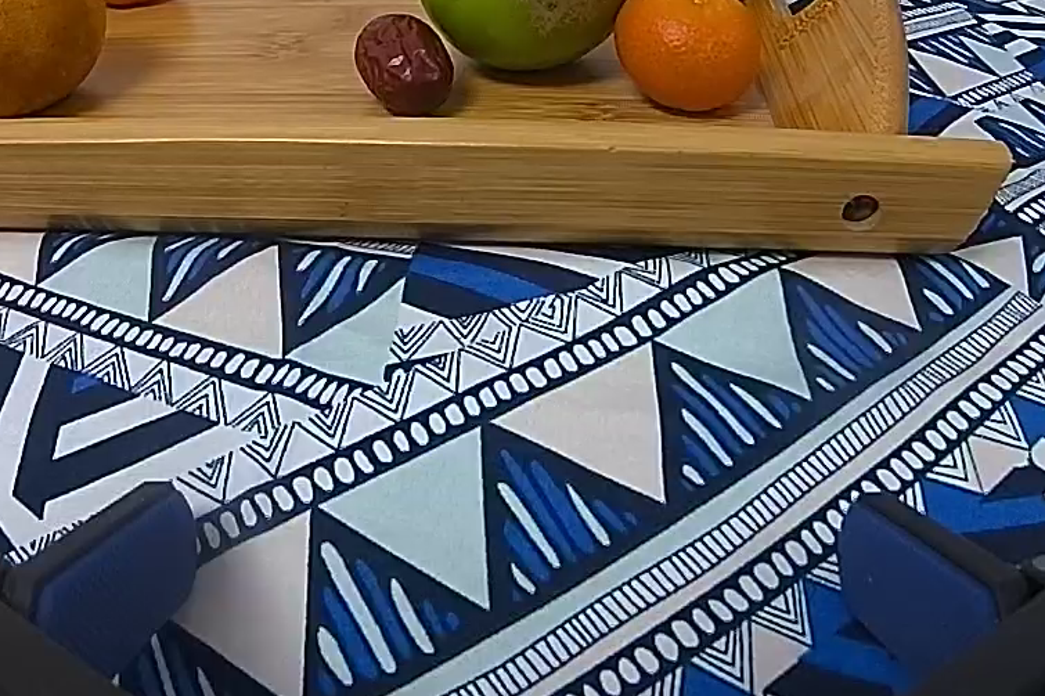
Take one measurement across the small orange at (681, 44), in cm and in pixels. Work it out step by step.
Actual size: about 3.4 cm
Opposite edges: (615, 44), (757, 44)
Size in pixels = 757 - 615 = 142 px
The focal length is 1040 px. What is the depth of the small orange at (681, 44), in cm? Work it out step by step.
Distance from the camera = focal length * actual size / size in pixels = 1040 * 3.4 / 142 = 24.9 cm
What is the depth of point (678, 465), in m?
0.17
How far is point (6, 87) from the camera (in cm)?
23.5
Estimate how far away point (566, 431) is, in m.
0.18
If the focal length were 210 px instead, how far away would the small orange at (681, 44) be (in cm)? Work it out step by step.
Distance from the camera = focal length * actual size / size in pixels = 210 * 3.4 / 142 = 5.0 cm
